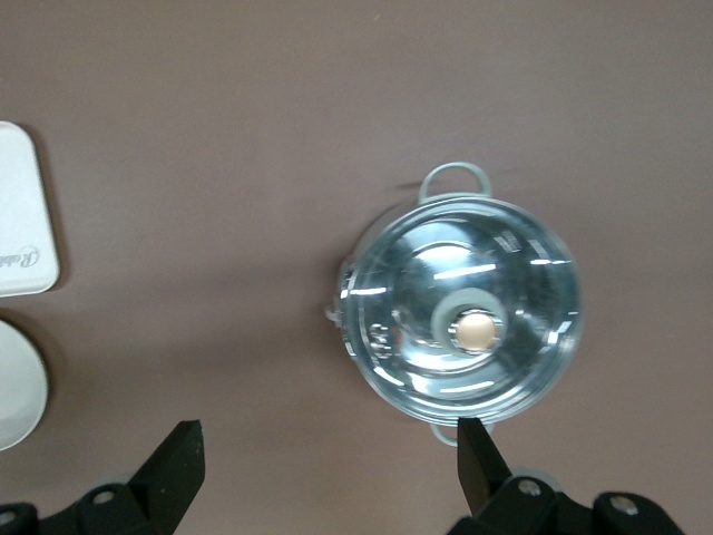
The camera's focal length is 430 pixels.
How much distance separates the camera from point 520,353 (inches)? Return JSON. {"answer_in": 19.7}
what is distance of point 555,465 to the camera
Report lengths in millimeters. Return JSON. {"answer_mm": 607}
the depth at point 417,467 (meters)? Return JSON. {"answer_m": 0.610}
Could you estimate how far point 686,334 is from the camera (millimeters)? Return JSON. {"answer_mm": 578}
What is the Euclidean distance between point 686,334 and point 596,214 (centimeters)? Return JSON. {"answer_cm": 21.1}
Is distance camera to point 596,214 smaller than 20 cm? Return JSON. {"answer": false}
